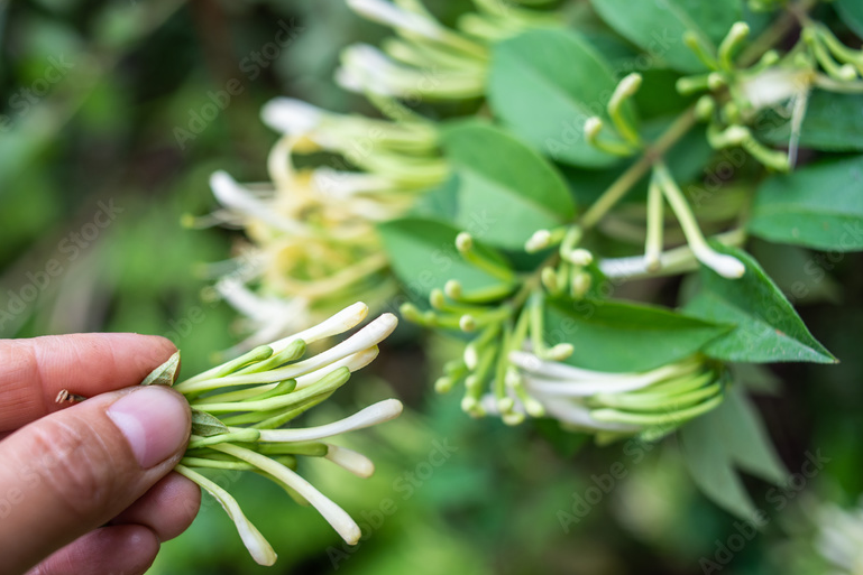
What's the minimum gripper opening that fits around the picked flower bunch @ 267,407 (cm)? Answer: Probably around 4.6 cm.
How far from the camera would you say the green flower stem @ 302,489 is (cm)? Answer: Depth: 16.8 cm.
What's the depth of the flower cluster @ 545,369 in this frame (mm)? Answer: 178 mm or so.
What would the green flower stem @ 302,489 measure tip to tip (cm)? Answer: It's 3.0 cm long.
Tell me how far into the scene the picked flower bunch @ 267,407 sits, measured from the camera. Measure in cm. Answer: It's about 16.6 cm away.
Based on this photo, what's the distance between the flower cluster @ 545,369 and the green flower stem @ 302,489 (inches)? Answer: It's about 2.0 in.
